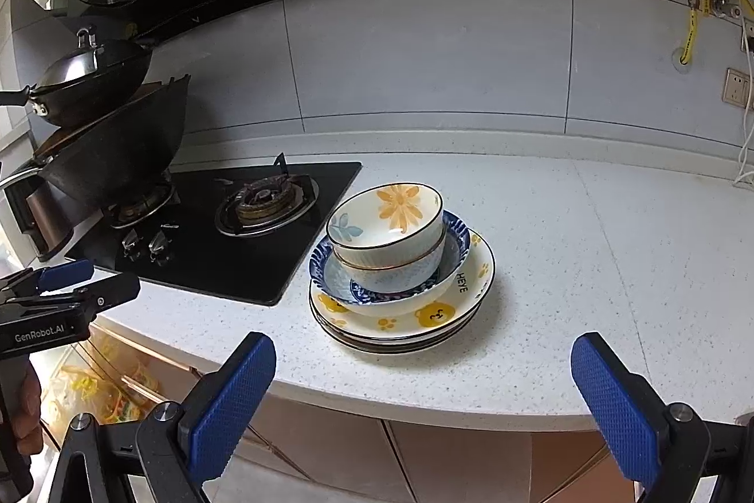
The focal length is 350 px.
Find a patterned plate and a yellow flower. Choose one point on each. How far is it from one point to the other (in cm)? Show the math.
Patterned plate: pixel (475, 277), depth ≈ 35.9 cm
Yellow flower: pixel (399, 209), depth ≈ 38.3 cm
Difference across the image ≈ 10.7 cm
Depth difference = 38.3 − 35.9 = 2.4 cm
Straight-line distance = √(difference across the image² + depth difference²) = √(10.7² + 2.4²) = 11.0 cm
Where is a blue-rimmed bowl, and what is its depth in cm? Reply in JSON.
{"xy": [332, 279], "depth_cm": 35.2}
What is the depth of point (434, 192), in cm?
34.6
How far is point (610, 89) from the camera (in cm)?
58.9
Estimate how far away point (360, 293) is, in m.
0.36
